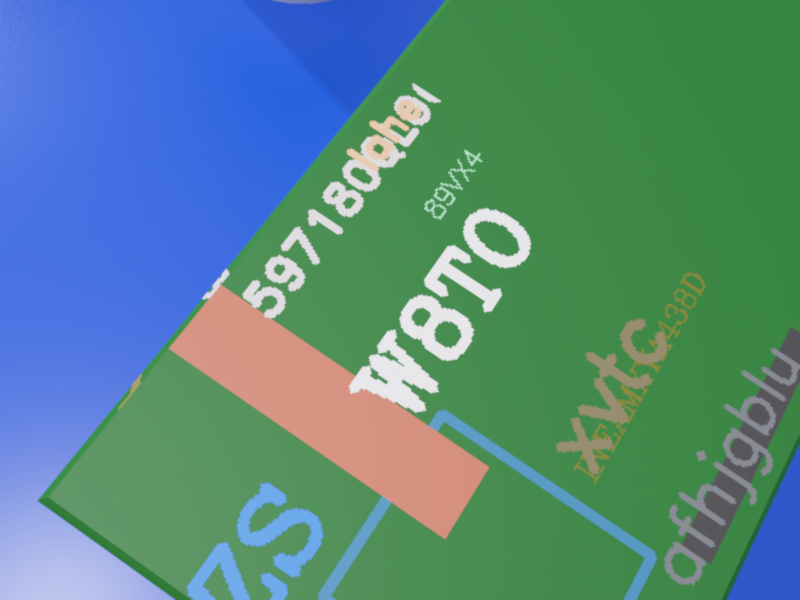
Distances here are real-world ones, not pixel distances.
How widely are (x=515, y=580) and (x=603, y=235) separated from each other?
0.038 m

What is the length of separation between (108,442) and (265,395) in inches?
0.59

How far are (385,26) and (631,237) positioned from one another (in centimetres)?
28.0

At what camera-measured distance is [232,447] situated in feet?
0.277

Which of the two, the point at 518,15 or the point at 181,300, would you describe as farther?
the point at 181,300

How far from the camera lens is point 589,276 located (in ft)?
0.314

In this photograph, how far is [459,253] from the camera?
0.094m

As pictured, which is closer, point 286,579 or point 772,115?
point 286,579

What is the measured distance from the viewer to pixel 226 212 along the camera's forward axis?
12.63 inches

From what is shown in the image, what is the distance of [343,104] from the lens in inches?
13.48

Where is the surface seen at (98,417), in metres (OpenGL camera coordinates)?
(-0.098, -0.038, -0.290)

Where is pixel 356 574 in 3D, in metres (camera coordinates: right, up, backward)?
(-0.004, -0.025, -0.082)

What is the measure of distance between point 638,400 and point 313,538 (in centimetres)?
3.6

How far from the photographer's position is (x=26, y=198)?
1.024 ft

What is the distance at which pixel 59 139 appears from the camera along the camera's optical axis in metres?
0.321

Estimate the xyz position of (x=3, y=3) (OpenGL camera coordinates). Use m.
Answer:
(-0.149, 0.112, -0.337)

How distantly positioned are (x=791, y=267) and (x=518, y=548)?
4.5 cm

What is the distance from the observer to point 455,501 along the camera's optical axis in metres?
0.086

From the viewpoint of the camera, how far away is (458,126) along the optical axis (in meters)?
0.100

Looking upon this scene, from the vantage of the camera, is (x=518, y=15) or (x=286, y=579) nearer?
(x=286, y=579)

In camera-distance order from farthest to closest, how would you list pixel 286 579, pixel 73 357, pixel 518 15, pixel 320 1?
pixel 320 1
pixel 73 357
pixel 518 15
pixel 286 579

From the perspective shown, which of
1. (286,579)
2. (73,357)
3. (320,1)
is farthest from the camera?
(320,1)

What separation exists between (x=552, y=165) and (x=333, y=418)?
0.038 m
